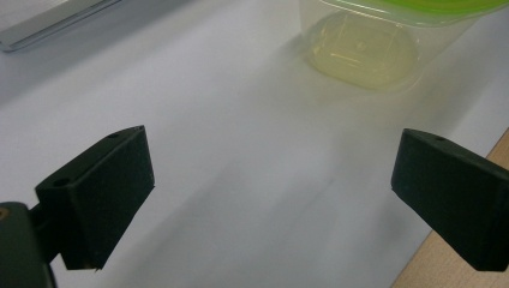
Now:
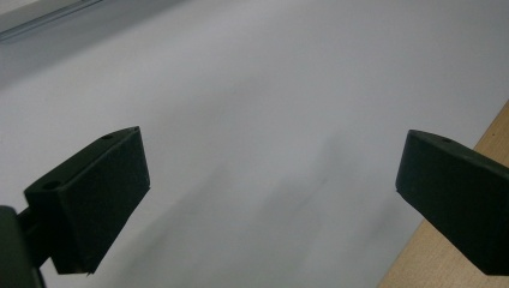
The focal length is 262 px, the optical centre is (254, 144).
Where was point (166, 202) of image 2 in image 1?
[171, 203]
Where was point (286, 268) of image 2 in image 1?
[292, 271]
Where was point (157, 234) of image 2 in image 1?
[163, 236]
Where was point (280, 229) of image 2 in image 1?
[286, 231]
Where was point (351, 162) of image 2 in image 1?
[360, 161]
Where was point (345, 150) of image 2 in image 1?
[354, 148]
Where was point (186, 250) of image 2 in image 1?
[191, 252]
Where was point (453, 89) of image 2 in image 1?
[472, 80]
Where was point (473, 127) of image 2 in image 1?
[496, 121]
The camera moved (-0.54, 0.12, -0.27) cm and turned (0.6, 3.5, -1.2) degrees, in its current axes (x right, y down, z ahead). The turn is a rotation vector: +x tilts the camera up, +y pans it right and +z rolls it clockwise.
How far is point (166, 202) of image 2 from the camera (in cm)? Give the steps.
In image 1: (171, 203)
Lens distortion: small
Without the rotation = (171, 203) rotated by (-0.6, -3.5, 1.2) degrees = (152, 205)
Shift in x = 152 - 166 = -14 px
Pixels from centre = 152 - 254 = -102 px
Depth = (focal length * move right - pixels from centre * move ahead) / shift = (262 * (-0.54) - (-102) * (-0.27)) / (-14) = (-141.48 - 27.54) / (-14) = -169.02 / (-14) = 12.1 cm
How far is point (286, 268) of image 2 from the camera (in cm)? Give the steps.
In image 1: (292, 271)
Lens distortion: small
Without the rotation = (292, 271) rotated by (-0.6, -3.5, 1.2) degrees = (273, 274)
Shift in x = 273 - 286 = -13 px
Pixels from centre = 273 - 254 = 19 px
Depth = (focal length * move right - pixels from centre * move ahead) / shift = (262 * (-0.54) - 19 * (-0.27)) / (-13) = (-141.48 - (-5.13)) / (-13) = -136.35 / (-13) = 10.5 cm
